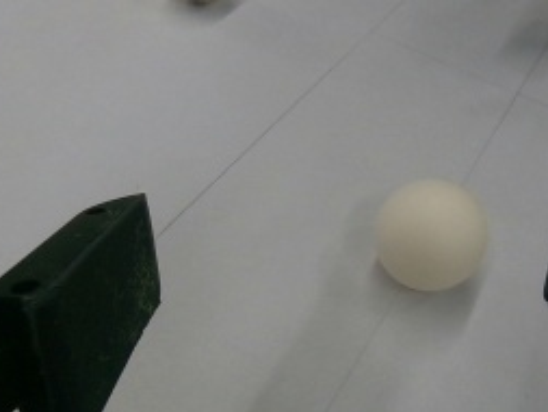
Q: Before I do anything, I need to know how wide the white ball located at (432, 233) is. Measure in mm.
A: The real width of the white ball located at (432, 233) is roughly 37 millimeters.
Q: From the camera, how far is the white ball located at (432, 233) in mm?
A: Measured from the camera, the white ball located at (432, 233) is 155 millimeters away.
